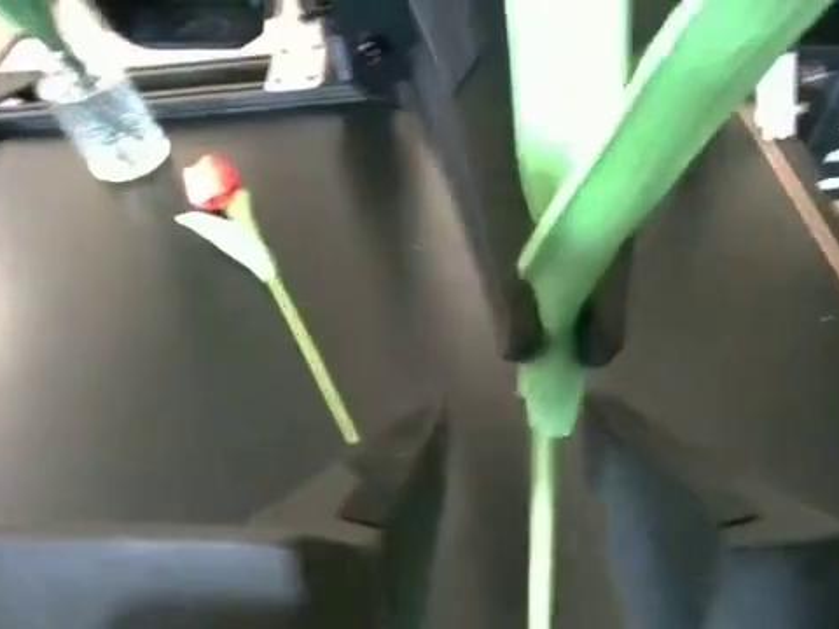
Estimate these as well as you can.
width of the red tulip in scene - 4.3 cm
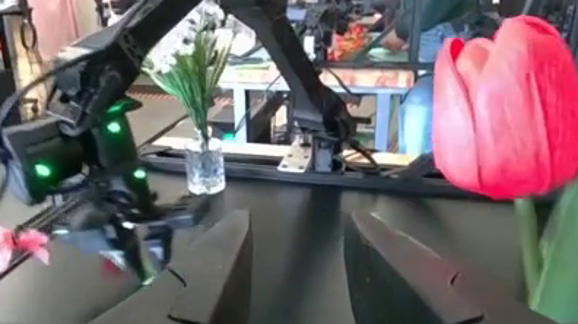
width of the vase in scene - 6.3 cm
